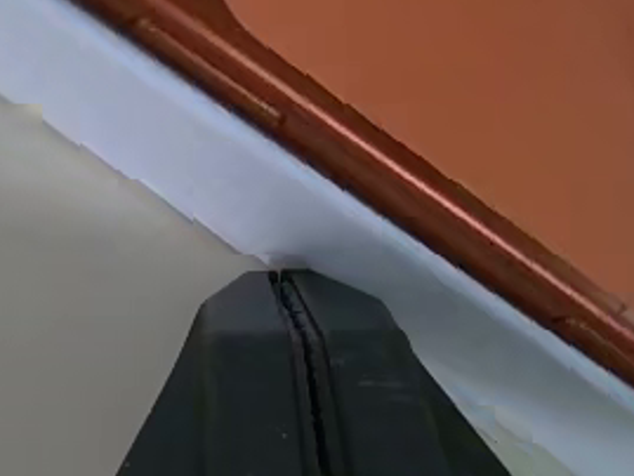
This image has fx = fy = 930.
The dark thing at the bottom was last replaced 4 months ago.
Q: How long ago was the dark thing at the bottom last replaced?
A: 4 months ago
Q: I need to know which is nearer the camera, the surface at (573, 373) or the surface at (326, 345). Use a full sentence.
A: When the surface at (573, 373) and the surface at (326, 345) are compared by distance to the camera, the closer is the surface at (326, 345).
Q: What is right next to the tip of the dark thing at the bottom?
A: The tip is right next to a white strip.
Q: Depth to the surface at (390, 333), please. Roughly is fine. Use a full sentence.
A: From the lens, the surface at (390, 333) is about 3 inches away.
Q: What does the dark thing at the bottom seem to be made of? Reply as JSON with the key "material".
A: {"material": "rubber or plastic"}
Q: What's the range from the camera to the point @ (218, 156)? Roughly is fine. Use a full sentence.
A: The camera is separated from the point @ (218, 156) by 4 inches.
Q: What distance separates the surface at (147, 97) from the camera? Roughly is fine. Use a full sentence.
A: The surface at (147, 97) lies at roughly 3 inches from the camera.
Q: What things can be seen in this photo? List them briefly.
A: Dark gripper fingers, a white strip, a reddish-brown panel with a shiny rim, a beige-grey surface
